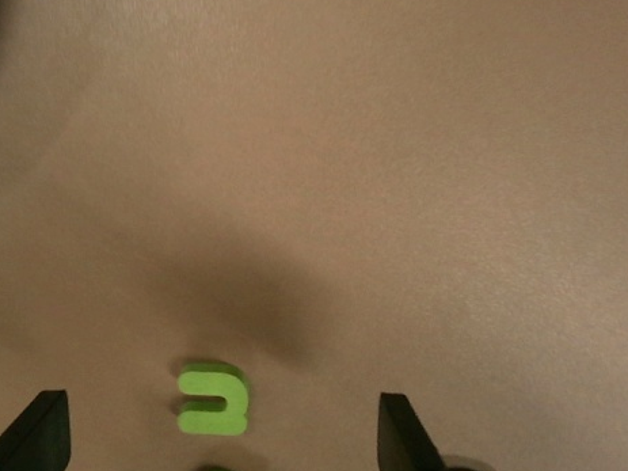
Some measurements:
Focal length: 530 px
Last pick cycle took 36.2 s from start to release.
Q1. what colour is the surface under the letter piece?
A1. The surface is brown.

Q2. how much left or right till im lined up with the green letters @ (213, 399)
Give it in centimetres. Digits only. Count right as positive.
A2. -0.5

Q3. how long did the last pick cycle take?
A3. The last pick cycle took 36.2 s.

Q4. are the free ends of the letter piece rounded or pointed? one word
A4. Rounded

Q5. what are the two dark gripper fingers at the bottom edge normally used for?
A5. They're used for gripping and picking up objects.

